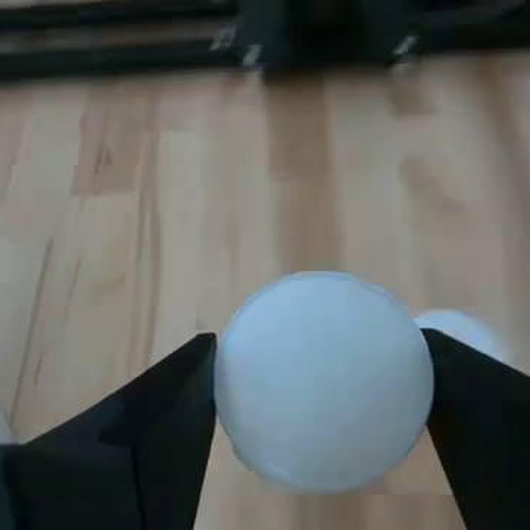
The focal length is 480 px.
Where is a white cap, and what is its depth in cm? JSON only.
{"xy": [324, 377], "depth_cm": 9.4}
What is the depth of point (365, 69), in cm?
35.9
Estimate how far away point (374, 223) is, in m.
0.299
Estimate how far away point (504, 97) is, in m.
0.340
